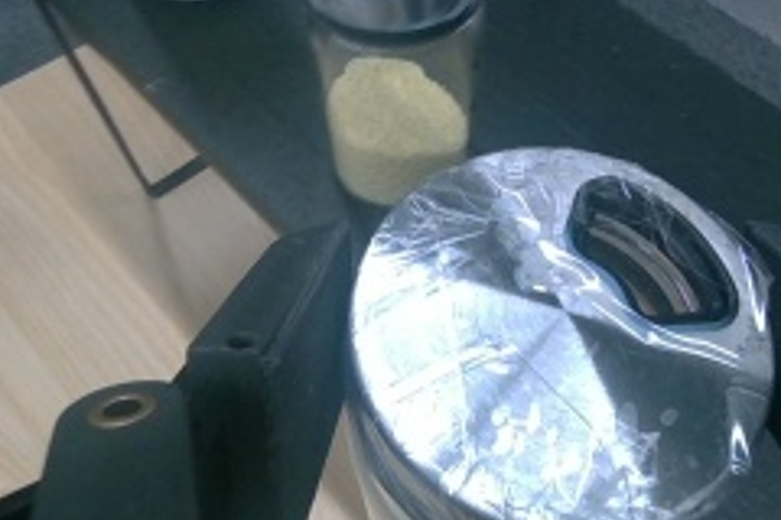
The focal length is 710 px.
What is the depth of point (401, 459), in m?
0.08
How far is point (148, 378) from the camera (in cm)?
54.2
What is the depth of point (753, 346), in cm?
8.9
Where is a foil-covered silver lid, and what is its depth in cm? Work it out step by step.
Pixel: (554, 339)
Endpoints: (349, 380), (772, 380)
Span in pixels = 772 - 349 = 423 px
Actual span ≈ 5.2 cm
Depth = focal length · actual span / span in pixels = 710 · 5.2 / 423 = 8.7 cm
